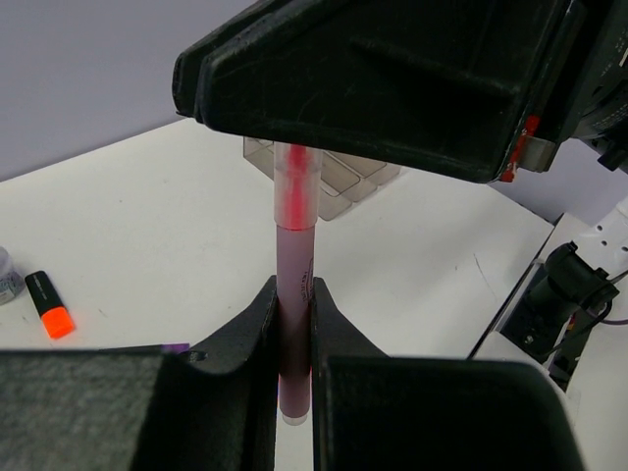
(1) After mirroring the image left-to-right, on which side of the gripper, left or right, would the orange-ended highlighter located at (55, 318) sit?
Solution: Right.
(2) Suppose a person claims the pink-ended highlighter located at (297, 162) is closer to the lens than the orange-ended highlighter located at (55, 318). Is that person wrong or right?
Solution: Right.
(3) From the camera's view, which side of the orange-ended highlighter located at (55, 318) should I push, right or left, to slide it toward the pink-ended highlighter located at (297, 162)?
Solution: Left.
